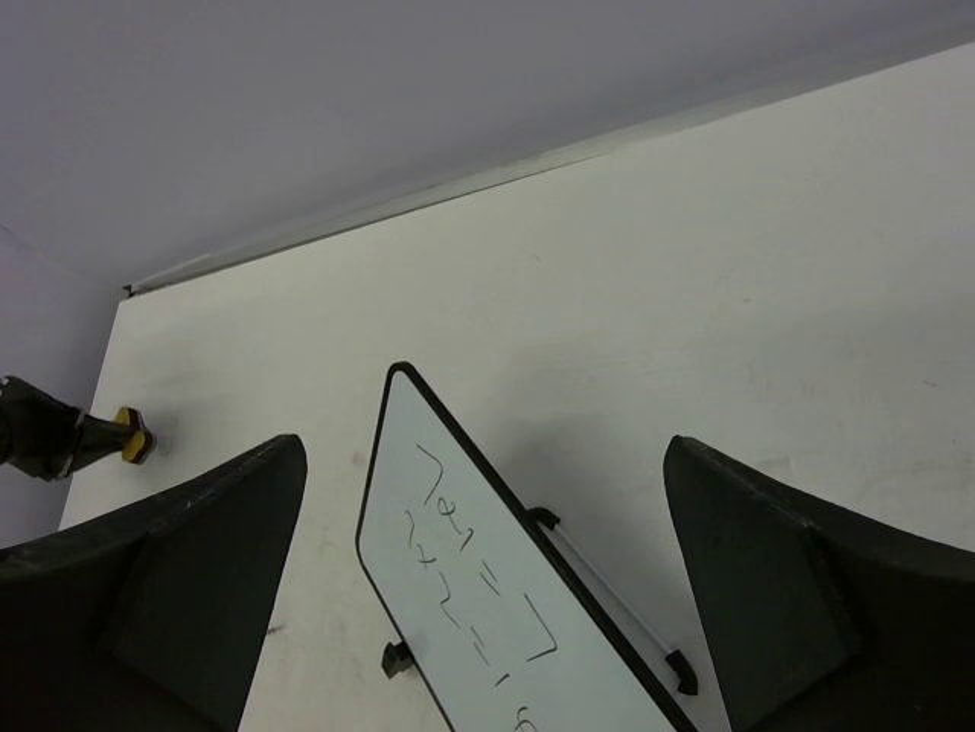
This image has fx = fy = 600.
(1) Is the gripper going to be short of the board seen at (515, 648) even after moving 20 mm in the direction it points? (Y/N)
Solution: N.
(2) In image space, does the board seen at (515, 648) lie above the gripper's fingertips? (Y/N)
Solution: N.
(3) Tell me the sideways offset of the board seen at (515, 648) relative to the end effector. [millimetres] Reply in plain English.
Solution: Laterally, the board seen at (515, 648) lies away from the gripper tips by 19 mm to the right.
